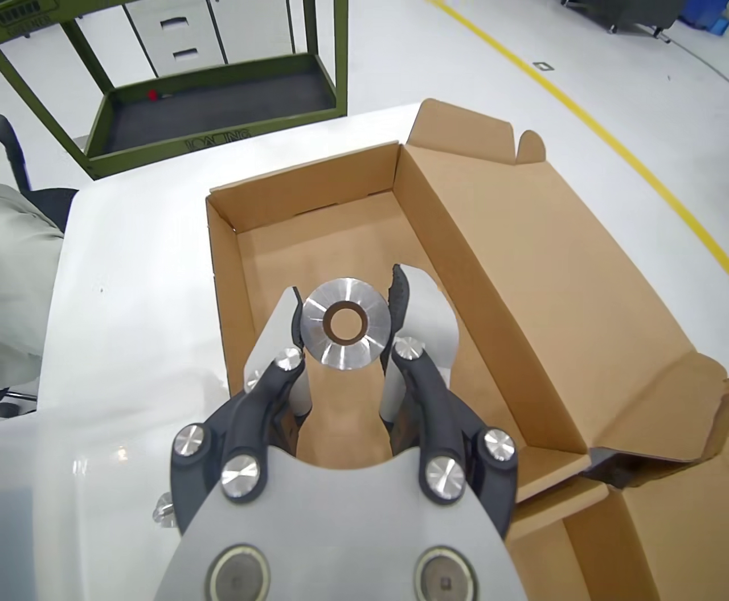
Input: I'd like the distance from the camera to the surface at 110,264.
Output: 0.320 meters.
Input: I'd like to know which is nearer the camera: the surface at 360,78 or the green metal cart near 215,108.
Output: The green metal cart near 215,108.
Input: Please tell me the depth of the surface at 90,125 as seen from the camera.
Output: 1.403 meters.
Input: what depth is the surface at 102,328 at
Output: 0.285 meters.
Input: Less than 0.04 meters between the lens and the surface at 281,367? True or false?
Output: False.
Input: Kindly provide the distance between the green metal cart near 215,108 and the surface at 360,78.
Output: 1.117 meters.
